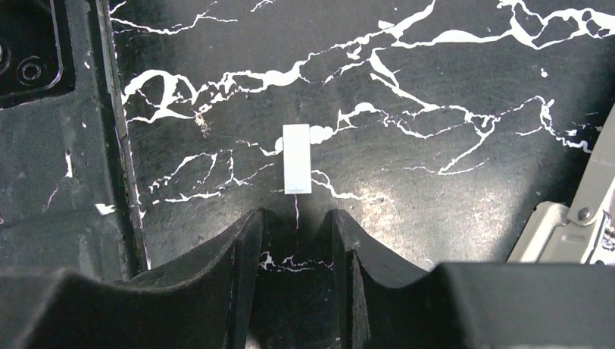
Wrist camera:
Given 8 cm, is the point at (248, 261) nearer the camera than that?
no
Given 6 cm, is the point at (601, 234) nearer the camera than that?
no
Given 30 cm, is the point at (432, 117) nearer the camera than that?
yes
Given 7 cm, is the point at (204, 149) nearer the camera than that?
no
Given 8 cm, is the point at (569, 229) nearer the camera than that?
no
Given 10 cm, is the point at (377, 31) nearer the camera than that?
no
